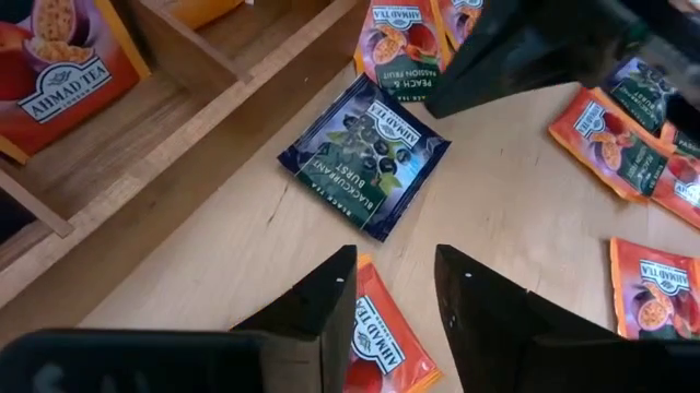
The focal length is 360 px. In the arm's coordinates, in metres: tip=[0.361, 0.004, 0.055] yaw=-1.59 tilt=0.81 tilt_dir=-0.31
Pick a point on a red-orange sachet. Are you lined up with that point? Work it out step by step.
Red-orange sachet: pixel (378, 340)
Spot straight below the gripper: (342, 290)
Gap right in the image ≈ 0.016 m
Gap up in the image ≈ -0.021 m
Image right, in the arm's axes = (cos(yaw), sin(yaw)) = (cos(-1.59), sin(-1.59)) = (-0.019, -1.000)
Image up, in the arm's axes = (-sin(yaw), cos(yaw)) = (1.000, -0.019)
Move = gap right * image right + gap up * image up = 0.016 * (-0.019, -1.000) + (-0.021) * (1.000, -0.019) = (-0.021, -0.016) m
Goal = tip + move = (0.361, 0.004) + (-0.021, -0.016) = (0.340, -0.012) m
Distance to move = sqrt((-0.021)^2 + (-0.016)^2) = 0.026 m
Lined up (within 0.02 m)? 0.026 >= 0.02, so no
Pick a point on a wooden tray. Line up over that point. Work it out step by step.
Wooden tray: pixel (219, 120)
Spot straight below the gripper: (342, 290)
Gap right in the image ≈ -0.057 m
Gap up in the image ≈ 0.049 m
Image right, in the arm's axes = (cos(yaw), sin(yaw)) = (cos(-1.59), sin(-1.59)) = (-0.019, -1.000)
Image up, in the arm's axes = (-sin(yaw), cos(yaw)) = (1.000, -0.019)
Move = gap right * image right + gap up * image up = -0.057 * (-0.019, -1.000) + 0.049 * (1.000, -0.019) = (0.050, 0.056) m
Goal = tip + move = (0.361, 0.004) + (0.050, 0.056) = (0.411, 0.060) m
Distance to move = sqrt(0.050^2 + 0.056^2) = 0.075 m
Lined up before moving (within 0.02 m)? 0.075 >= 0.02, so no
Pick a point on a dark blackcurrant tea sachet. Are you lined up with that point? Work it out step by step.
Dark blackcurrant tea sachet: pixel (365, 164)
Spot straight below the gripper: (342, 290)
Gap right in the image ≈ 0.010 m
Gap up in the image ≈ 0.063 m
Image right, in the arm's axes = (cos(yaw), sin(yaw)) = (cos(-1.59), sin(-1.59)) = (-0.019, -1.000)
Image up, in the arm's axes = (-sin(yaw), cos(yaw)) = (1.000, -0.019)
Move = gap right * image right + gap up * image up = 0.010 * (-0.019, -1.000) + 0.063 * (1.000, -0.019) = (0.063, -0.011) m
Goal = tip + move = (0.361, 0.004) + (0.063, -0.011) = (0.424, -0.007) m
Distance to move = sqrt(0.063^2 + (-0.011)^2) = 0.064 m
Lined up (within 0.02 m)? 0.064 >= 0.02, so no
